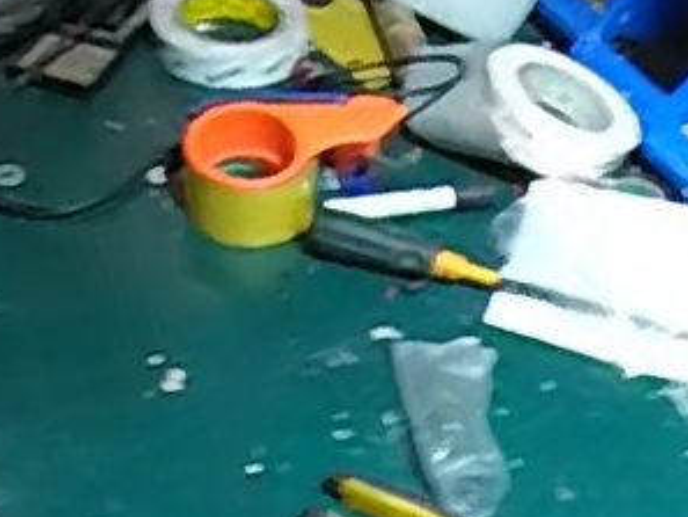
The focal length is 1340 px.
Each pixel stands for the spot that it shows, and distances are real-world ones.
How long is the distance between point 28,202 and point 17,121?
103 mm

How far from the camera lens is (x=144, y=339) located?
2.701 ft

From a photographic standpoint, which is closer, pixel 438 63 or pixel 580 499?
pixel 580 499

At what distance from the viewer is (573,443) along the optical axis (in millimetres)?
803

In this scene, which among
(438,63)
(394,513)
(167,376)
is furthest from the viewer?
(438,63)

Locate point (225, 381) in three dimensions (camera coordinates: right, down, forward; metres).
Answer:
(-0.072, 0.075, 0.810)

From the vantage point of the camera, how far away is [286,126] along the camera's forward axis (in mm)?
923

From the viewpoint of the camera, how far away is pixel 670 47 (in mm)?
1199

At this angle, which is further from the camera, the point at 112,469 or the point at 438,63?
the point at 438,63

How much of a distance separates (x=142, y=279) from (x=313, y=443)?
0.176 meters

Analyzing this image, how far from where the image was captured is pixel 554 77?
1006 millimetres

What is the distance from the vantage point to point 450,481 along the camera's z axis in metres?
0.744

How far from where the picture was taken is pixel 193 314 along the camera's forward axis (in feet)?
2.796

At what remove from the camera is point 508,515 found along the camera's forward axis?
742 millimetres

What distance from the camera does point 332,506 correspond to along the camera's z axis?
2.387 ft

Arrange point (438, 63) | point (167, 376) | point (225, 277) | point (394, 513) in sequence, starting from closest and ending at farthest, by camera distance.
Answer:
point (394, 513)
point (167, 376)
point (225, 277)
point (438, 63)

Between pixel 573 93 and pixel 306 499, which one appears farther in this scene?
pixel 573 93

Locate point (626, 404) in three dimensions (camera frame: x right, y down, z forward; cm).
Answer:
(17.4, 9.0, 82.0)

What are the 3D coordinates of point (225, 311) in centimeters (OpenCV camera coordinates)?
(-7.6, 3.4, 86.0)

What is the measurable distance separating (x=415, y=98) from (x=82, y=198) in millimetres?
245

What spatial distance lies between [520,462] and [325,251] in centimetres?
20.6

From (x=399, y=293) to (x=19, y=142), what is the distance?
11.24 inches

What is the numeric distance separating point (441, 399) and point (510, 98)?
0.266 meters
